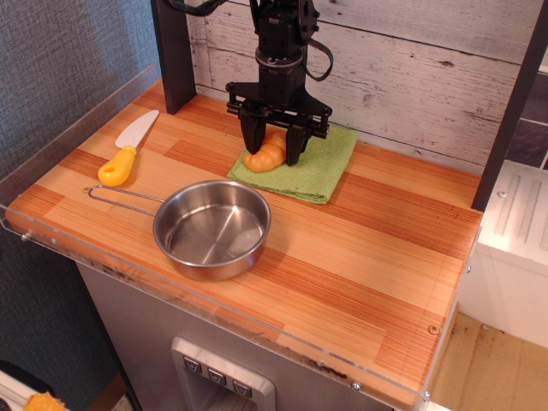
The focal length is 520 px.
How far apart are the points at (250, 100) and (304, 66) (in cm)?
5.9
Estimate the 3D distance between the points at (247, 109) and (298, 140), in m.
0.056
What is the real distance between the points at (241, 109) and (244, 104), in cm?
0.6
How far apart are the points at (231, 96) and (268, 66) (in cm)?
7.1
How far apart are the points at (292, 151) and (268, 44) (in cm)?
10.5
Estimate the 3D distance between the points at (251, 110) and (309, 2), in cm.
11.5
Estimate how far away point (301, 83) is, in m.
0.481
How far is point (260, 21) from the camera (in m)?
0.417
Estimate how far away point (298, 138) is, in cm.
47.6
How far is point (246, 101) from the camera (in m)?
0.488
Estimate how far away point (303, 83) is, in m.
0.486
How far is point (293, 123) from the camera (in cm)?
47.7
